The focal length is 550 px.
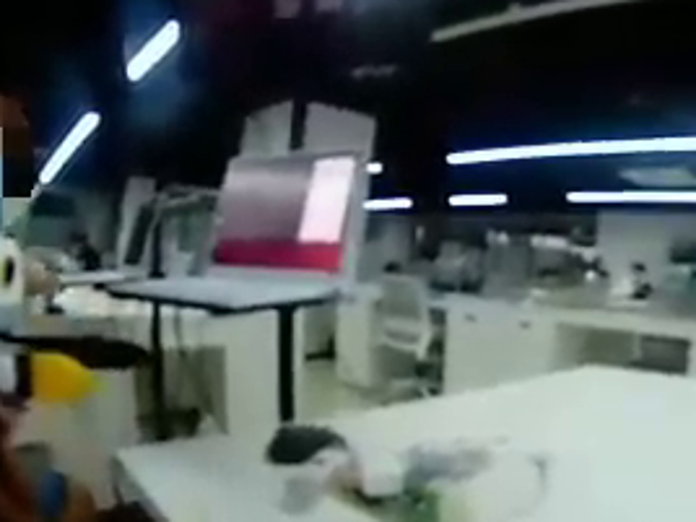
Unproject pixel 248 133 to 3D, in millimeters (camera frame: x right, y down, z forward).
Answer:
(-1109, -1314, 5607)

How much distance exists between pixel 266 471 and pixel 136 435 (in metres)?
1.514

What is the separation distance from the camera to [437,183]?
5603mm

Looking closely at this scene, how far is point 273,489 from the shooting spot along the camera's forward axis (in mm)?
524

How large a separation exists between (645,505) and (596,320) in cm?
280.7

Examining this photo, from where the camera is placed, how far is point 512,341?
3.144 m

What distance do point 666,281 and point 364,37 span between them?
16.331 ft

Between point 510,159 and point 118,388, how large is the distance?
4.652 m

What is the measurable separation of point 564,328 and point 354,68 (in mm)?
2600

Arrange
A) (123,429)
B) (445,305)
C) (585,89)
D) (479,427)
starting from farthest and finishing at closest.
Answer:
(585,89) → (445,305) → (123,429) → (479,427)

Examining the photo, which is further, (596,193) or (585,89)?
(596,193)

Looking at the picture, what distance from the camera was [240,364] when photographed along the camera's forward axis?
7.525 ft

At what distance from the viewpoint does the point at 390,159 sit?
578.4cm

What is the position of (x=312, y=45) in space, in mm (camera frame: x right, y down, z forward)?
(-83, -379, 926)

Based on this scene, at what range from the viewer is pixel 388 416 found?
82.1 centimetres

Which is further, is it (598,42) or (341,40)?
(598,42)

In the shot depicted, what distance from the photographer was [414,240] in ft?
18.392

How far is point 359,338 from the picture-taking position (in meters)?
4.297

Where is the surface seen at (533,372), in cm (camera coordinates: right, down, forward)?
(107.9, 66.2, 302.3)

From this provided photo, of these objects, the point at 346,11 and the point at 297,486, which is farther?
the point at 346,11

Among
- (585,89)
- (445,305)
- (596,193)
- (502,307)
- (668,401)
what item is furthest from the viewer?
(596,193)

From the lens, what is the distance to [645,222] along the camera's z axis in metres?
4.927

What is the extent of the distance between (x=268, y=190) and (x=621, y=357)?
3.230 metres
